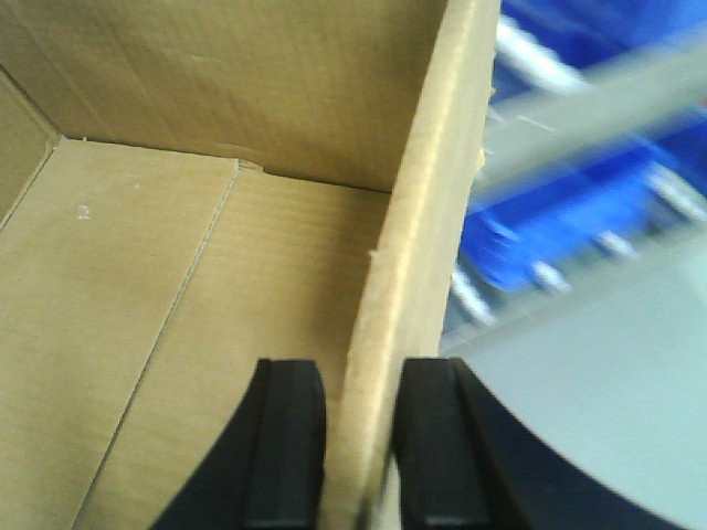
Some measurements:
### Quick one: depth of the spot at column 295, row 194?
About 34.6 centimeters

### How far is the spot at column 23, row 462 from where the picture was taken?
About 28.5 centimeters

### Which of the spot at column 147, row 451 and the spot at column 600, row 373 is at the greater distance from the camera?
The spot at column 600, row 373

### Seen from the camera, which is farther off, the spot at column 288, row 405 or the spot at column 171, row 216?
The spot at column 171, row 216

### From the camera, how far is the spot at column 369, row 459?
About 8.9 centimeters

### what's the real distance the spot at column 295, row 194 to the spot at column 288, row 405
About 26.1 centimeters

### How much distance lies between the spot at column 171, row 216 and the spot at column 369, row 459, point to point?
About 29.2 centimeters

